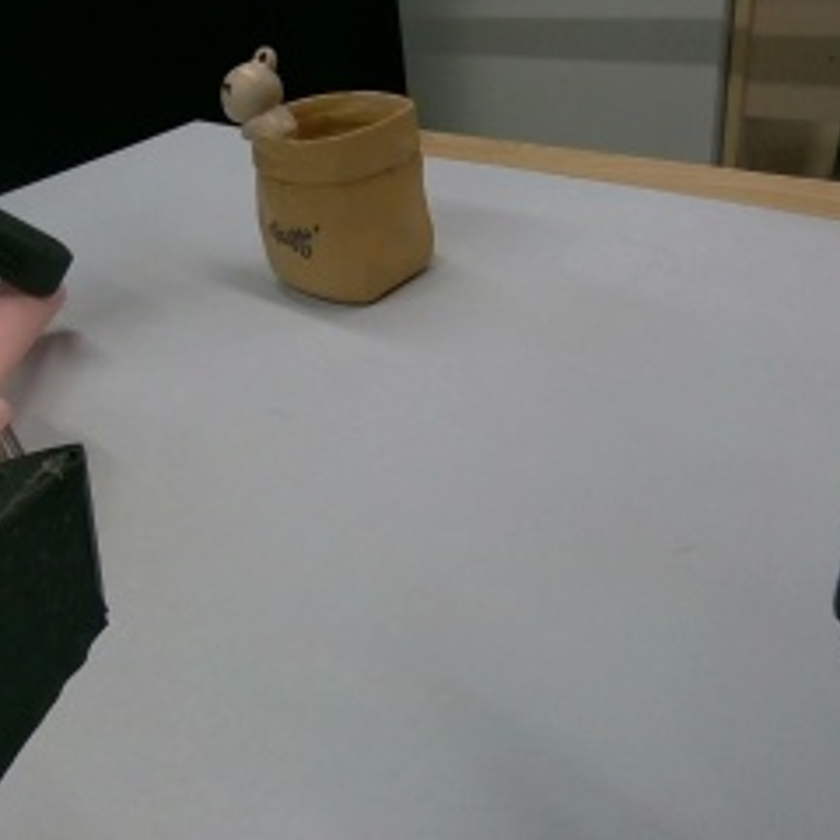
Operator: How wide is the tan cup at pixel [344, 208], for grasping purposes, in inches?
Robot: The tan cup at pixel [344, 208]: about 2.9 in.
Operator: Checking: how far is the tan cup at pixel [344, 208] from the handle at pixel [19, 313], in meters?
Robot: About 0.152 m, straight-line.
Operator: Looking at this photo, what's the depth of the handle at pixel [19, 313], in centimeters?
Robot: Approximately 33.5 cm.
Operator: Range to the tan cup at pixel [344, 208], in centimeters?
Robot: Looks like 32.2 cm.
